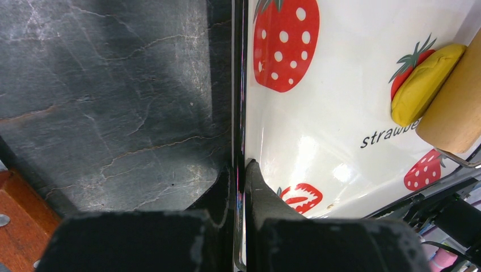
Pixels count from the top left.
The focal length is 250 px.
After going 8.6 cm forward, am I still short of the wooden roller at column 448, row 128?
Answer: No.
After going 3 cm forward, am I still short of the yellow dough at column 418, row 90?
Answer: Yes.
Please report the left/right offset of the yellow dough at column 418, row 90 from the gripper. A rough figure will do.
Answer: Right 13 cm.
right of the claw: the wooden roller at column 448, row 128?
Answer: Yes.
